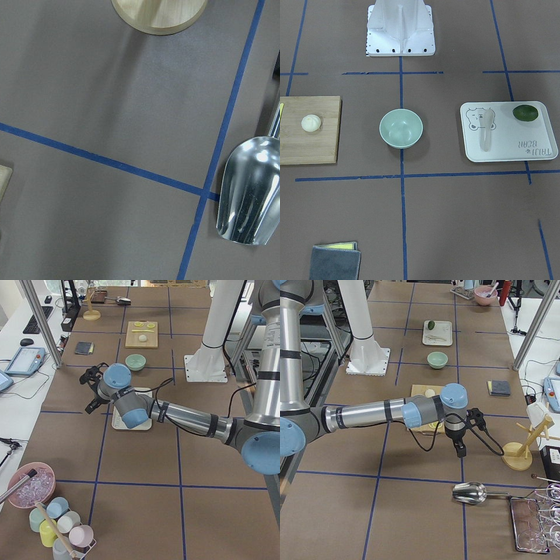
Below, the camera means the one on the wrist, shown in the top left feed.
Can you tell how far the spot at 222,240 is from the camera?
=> The image puts the spot at 222,240 at a depth of 36.4 cm.
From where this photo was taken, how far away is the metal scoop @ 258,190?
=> Looking through the camera, the metal scoop @ 258,190 is about 33.9 cm away.
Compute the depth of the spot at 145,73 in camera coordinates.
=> Measured from the camera, the spot at 145,73 is 39.0 cm away.
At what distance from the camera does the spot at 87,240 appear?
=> The spot at 87,240 has a depth from the camera of 35.9 cm.
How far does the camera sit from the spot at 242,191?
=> In camera coordinates, the spot at 242,191 has a depth of 34.3 cm.
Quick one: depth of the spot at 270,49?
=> By my estimate, the spot at 270,49 is 40.2 cm from the camera.
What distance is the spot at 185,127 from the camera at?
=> From where the picture was taken, the spot at 185,127 is about 38.2 cm away.
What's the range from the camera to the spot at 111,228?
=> The spot at 111,228 lies at roughly 36.1 cm from the camera.
